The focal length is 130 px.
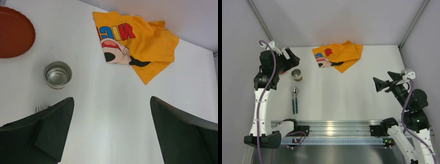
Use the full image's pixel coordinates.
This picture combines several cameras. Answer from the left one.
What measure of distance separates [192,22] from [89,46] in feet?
1.676

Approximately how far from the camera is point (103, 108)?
19.34 inches

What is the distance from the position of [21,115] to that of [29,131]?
397mm

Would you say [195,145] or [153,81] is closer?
[195,145]

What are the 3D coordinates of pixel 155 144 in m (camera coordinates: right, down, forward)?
(0.182, 0.257, 0.541)

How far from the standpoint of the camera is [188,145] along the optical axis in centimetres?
7.4

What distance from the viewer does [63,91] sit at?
1.479 feet

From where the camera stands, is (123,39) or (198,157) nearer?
(198,157)

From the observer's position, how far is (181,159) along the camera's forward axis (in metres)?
0.082

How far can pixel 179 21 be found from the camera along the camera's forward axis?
0.638 m

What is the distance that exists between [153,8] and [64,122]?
0.623 m

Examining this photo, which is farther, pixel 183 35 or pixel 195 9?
pixel 183 35

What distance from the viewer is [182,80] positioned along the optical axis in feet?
2.247

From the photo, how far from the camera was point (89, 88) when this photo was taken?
487 millimetres

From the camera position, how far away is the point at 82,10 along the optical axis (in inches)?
21.64

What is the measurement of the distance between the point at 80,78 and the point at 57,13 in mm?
268

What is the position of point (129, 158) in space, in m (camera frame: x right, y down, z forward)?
(0.071, 0.282, 0.488)
